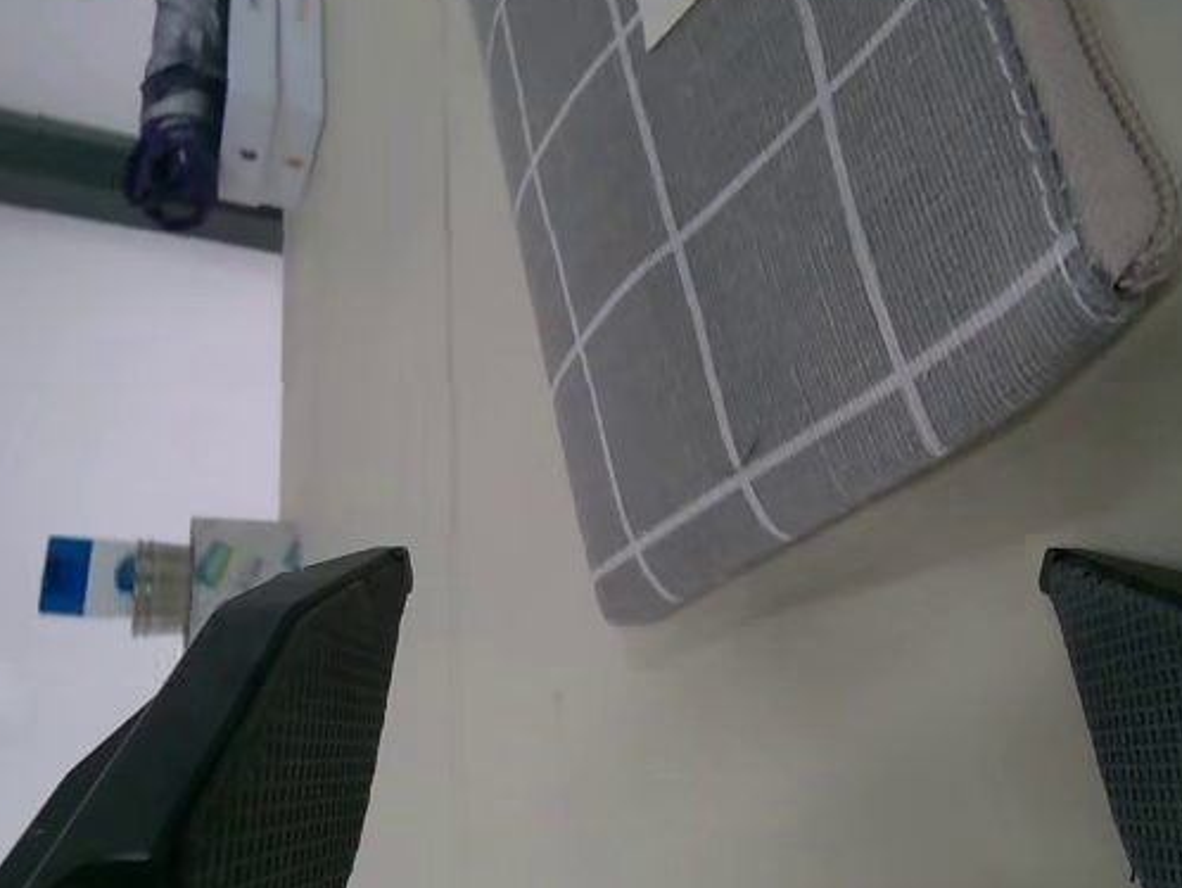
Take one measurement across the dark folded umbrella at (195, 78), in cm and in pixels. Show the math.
Physical span ≈ 5.0 cm
Endpoints: (144, 74), (227, 82)
Span in the image = √((227 − 144)² + (82 − 74)²) = 83 px
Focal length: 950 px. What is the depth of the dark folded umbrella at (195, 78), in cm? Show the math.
Depth = focal length × physical span ÷ span in the image = 950 × 5.0 ÷ 83 = 57.2 cm
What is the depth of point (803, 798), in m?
0.135
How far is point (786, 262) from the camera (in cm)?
12.3
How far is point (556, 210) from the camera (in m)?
0.182
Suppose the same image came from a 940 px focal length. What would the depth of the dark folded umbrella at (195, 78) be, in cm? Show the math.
Depth = focal length × physical span ÷ span in the image = 940 × 5.0 ÷ 83 = 56.6 cm
